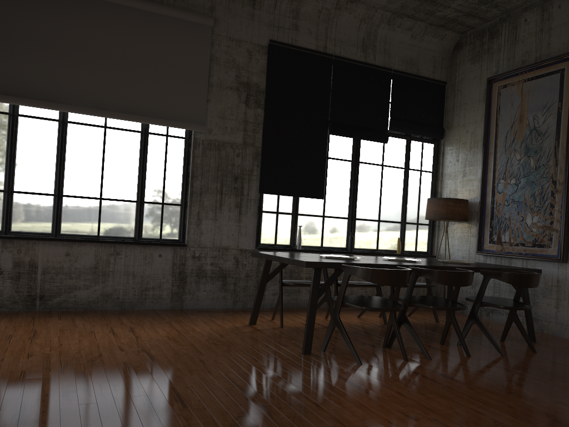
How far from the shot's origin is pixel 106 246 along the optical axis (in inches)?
278

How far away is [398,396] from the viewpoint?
4.09 metres

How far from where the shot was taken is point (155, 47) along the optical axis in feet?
23.8

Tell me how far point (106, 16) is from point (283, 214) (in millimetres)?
3975

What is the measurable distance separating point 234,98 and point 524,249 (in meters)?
5.20

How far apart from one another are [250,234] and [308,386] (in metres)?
4.08

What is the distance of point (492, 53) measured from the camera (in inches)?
343

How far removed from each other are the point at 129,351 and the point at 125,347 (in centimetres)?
16

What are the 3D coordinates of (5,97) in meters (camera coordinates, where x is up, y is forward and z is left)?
(1.70, 6.36, 3.60)

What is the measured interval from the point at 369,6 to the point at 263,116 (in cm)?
276

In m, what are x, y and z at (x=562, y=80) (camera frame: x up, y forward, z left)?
(2.23, 7.40, -4.18)

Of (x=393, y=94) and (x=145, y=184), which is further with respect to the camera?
(x=393, y=94)

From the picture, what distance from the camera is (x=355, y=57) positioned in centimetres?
876

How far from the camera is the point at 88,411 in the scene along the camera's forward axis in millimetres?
3365

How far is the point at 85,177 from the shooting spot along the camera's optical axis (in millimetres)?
7023

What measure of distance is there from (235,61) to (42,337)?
492cm

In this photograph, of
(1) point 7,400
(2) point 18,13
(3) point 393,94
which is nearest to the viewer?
(1) point 7,400

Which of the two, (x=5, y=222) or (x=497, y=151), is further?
(x=497, y=151)

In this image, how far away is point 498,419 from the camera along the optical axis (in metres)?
3.71

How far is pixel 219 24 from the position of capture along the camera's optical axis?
7.69 metres

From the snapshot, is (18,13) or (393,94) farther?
(393,94)

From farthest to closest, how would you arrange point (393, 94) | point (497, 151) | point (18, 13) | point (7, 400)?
point (393, 94)
point (497, 151)
point (18, 13)
point (7, 400)

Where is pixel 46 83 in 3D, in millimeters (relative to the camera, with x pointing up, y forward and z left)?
(1968, 6657, 3211)
